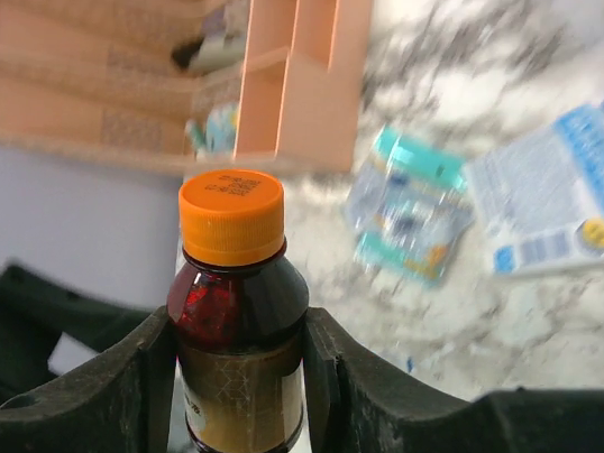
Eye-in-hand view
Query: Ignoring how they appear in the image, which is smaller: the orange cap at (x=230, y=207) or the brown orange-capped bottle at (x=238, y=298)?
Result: orange cap
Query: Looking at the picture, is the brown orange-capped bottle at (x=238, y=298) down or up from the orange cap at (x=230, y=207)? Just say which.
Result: down
